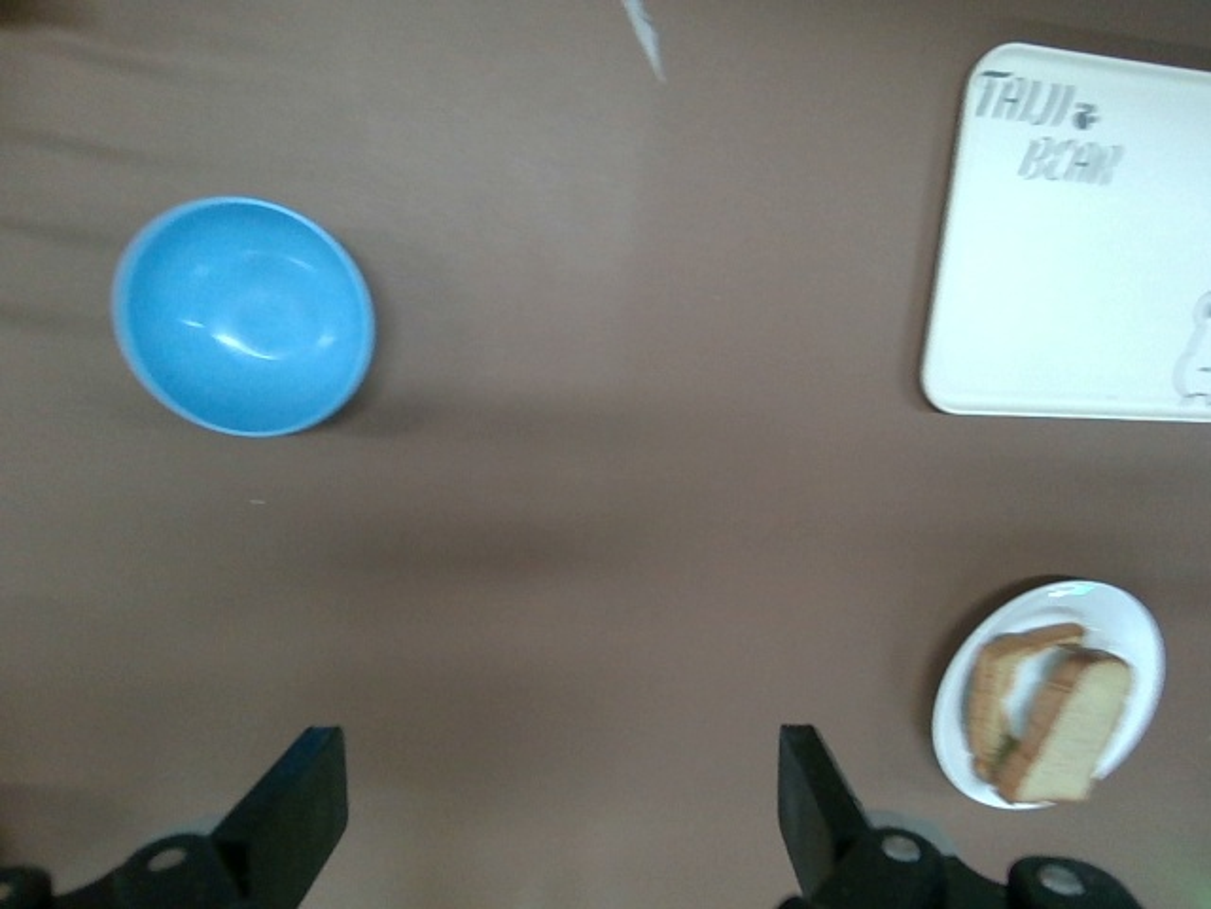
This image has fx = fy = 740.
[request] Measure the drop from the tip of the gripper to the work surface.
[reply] Around 363 mm
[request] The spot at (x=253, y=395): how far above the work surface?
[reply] Around 20 mm
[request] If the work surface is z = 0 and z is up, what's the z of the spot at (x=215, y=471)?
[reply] Around 0 mm
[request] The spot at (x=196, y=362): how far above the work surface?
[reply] Around 23 mm
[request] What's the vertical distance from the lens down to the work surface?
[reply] Around 506 mm
